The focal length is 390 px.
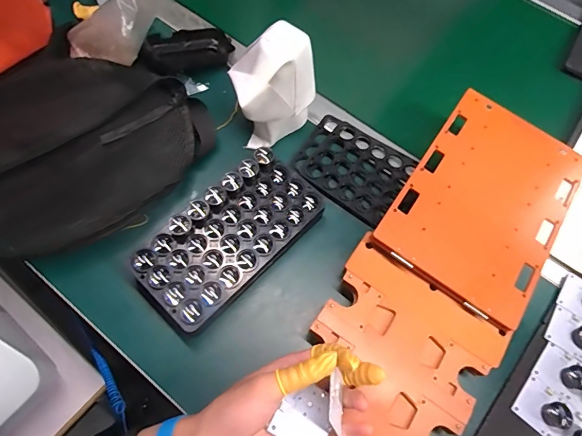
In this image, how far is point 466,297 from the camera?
14.84 inches

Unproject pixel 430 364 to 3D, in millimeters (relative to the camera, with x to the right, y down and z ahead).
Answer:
(130, 137, 364)

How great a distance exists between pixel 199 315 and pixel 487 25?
2.103 feet

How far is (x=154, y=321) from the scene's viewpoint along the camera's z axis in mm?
397

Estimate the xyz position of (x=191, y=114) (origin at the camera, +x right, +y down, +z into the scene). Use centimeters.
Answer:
(-11.9, -12.3, 46.5)

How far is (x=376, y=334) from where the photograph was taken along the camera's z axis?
37.3 cm

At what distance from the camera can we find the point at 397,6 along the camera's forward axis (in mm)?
707

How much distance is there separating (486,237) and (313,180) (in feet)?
0.643

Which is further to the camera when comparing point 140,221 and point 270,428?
point 140,221

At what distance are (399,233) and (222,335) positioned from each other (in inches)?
8.15

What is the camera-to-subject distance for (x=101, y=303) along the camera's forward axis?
1.299ft

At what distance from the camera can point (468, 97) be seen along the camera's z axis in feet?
1.507

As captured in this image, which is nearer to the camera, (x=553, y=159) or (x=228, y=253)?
(x=228, y=253)

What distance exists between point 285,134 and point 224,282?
0.676ft

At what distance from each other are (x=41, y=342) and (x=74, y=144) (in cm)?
32.7

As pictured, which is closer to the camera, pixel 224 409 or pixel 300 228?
pixel 224 409

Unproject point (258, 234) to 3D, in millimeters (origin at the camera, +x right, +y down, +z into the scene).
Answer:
(-33, 17, 401)

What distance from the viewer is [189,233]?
39.1 cm

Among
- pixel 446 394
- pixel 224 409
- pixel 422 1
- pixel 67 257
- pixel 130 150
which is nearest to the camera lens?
pixel 224 409

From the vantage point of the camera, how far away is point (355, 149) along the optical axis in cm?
48.8

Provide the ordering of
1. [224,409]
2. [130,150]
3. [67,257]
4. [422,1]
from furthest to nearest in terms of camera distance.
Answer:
[422,1]
[130,150]
[67,257]
[224,409]

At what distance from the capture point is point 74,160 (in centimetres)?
42.7

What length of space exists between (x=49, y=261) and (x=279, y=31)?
33.2 centimetres
